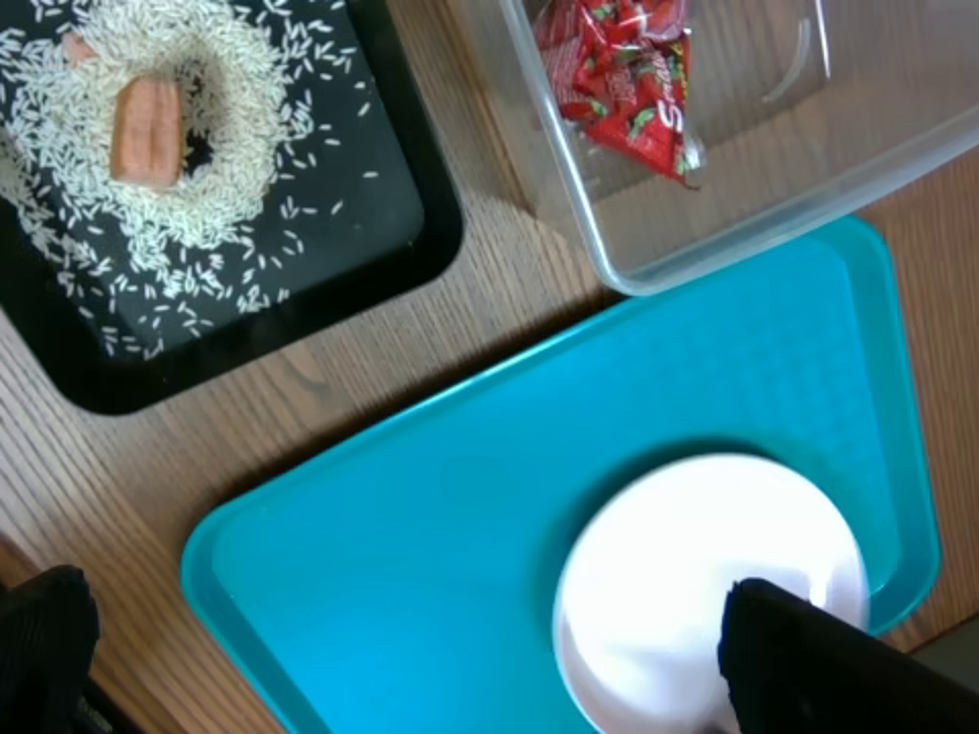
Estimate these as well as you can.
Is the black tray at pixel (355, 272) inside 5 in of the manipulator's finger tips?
nope
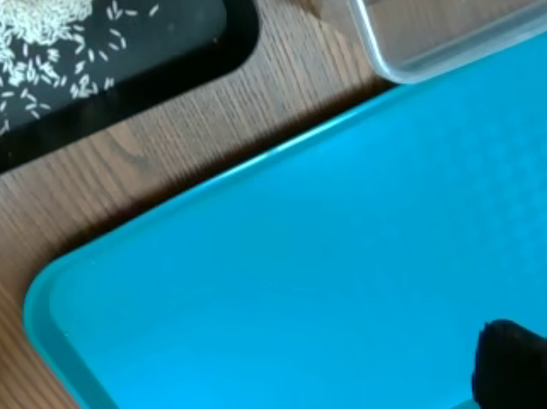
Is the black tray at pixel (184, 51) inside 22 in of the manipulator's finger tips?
yep
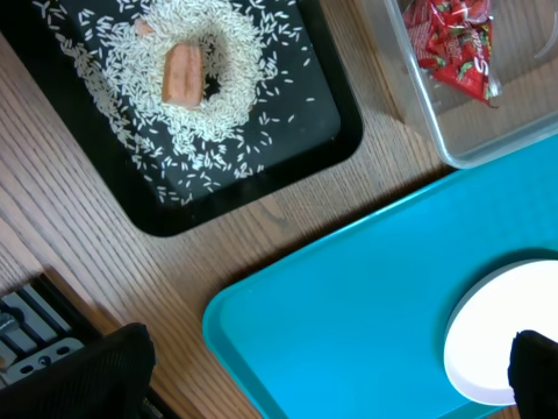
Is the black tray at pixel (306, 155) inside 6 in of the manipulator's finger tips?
nope
